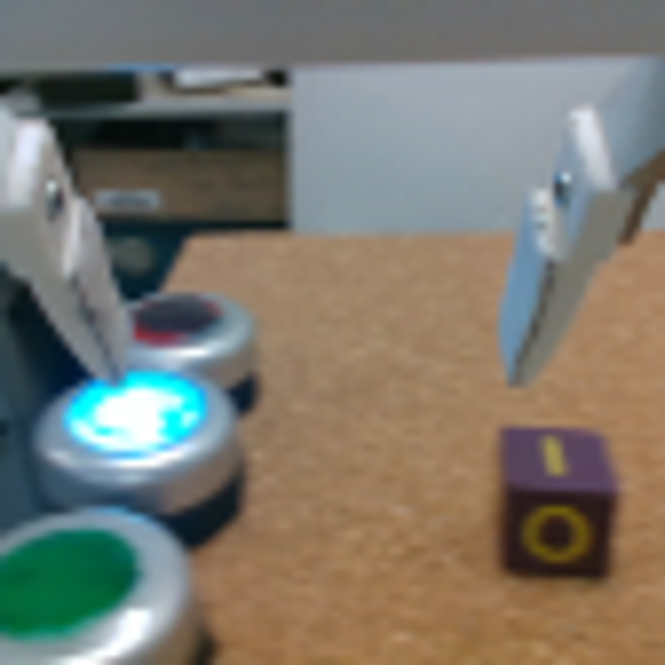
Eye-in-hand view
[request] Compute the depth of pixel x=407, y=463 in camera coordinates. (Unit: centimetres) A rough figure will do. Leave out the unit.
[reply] 33
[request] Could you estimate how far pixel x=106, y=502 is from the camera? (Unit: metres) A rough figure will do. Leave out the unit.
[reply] 0.27
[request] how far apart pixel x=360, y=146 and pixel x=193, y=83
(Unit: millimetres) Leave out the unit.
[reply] 568
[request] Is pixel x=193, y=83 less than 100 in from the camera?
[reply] yes
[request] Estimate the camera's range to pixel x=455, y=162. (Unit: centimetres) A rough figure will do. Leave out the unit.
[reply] 107
